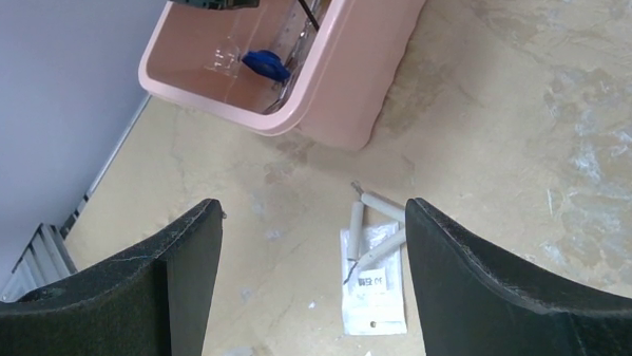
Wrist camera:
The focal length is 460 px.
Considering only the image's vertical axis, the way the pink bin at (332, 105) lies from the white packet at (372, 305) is up.
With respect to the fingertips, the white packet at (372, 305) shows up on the right side of the frame.
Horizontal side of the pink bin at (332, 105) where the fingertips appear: left
